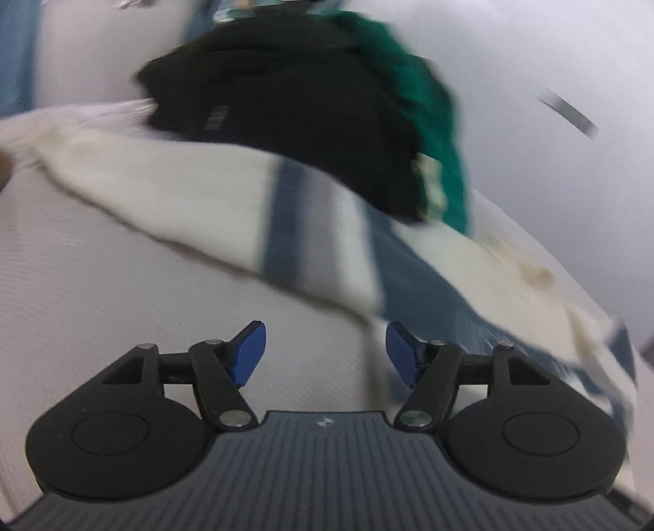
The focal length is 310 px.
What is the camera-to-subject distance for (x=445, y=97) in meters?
0.412

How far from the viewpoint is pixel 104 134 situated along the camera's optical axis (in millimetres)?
322

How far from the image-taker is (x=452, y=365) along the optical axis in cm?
8.5

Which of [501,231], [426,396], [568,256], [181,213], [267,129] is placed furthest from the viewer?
[568,256]

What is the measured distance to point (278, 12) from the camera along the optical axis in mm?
302

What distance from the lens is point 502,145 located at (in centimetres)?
133.2

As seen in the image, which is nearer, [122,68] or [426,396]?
[426,396]

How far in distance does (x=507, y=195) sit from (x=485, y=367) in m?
1.644

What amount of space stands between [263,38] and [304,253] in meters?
0.265

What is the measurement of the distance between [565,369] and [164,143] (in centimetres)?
61.8

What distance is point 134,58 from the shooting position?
4.633 feet

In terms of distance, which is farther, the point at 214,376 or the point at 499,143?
the point at 499,143

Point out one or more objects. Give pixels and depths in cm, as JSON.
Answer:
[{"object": "sweater", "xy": [196, 200], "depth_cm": 27.4}]

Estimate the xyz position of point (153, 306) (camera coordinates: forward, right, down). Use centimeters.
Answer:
(21.0, -13.8, 4.4)

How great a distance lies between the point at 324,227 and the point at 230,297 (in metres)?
0.110

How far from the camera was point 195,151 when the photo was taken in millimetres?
295

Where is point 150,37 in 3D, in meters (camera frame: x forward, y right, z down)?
(1.373, -1.170, -1.425)

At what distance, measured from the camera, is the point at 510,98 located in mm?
1217
